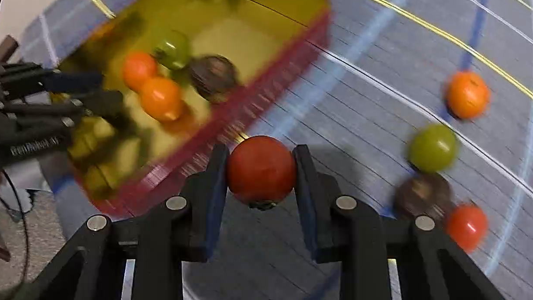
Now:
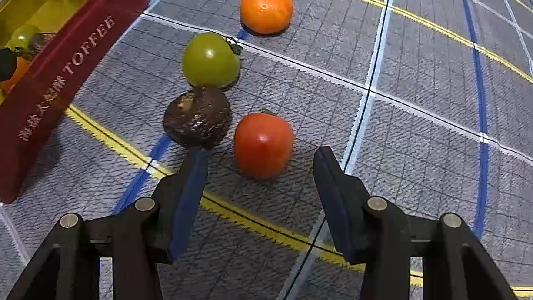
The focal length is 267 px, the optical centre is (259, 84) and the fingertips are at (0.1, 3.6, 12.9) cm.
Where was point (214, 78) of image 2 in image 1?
[440, 167]
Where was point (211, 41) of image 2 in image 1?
[443, 133]
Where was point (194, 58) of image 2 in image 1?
[432, 148]
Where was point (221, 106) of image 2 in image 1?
[448, 199]
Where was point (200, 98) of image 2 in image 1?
[438, 191]
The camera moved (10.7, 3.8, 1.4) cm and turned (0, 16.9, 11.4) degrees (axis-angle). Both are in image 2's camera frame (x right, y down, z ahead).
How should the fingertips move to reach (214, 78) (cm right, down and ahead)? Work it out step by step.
Match in image 1: (440, 167)
Lens distortion: too large to triangulate
Depth by eye ≈ 15.5 cm
Right of the camera = (x − centre x) × depth ÷ focal length = (214 − 259) × 15.5 ÷ 267 = -2.6 cm
Down from the camera = (y − centre y) × depth ÷ focal length = (78 − 84) × 15.5 ÷ 267 = -0.3 cm
Offset = (right, down, depth) − fingertips = (-2.6, -0.3, 15.5) − (0.1, 3.6, 12.9) = (-2.7, -3.9, 2.6) cm
Between the fingers? no
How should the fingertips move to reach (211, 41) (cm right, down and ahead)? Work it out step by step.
Match in image 1: (443, 133)
Lens distortion: too large to triangulate
Depth by eye ≈ 15.5 cm
Right of the camera ≈ -2.9 cm
Down from the camera ≈ -2.6 cm
Offset = (right, down, depth) − fingertips = (-2.9, -2.6, 15.5) − (0.1, 3.6, 12.9) = (-3.0, -6.2, 2.6) cm
Between the fingers? no
